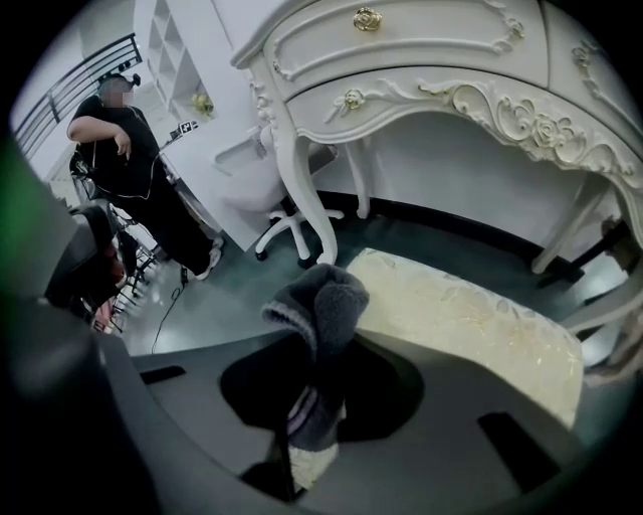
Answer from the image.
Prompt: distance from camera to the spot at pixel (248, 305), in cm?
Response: 71.9 cm

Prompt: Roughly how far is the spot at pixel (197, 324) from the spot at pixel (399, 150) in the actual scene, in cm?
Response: 139.3 cm

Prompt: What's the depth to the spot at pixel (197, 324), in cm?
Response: 71.6 cm

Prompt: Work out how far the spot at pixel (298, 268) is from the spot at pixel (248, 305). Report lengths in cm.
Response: 33.1 cm

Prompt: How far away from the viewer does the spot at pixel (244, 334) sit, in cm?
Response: 62.8 cm

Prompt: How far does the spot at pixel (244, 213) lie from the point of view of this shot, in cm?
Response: 87.4 cm

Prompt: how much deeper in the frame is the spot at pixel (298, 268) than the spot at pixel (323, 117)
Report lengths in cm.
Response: 57.7 cm

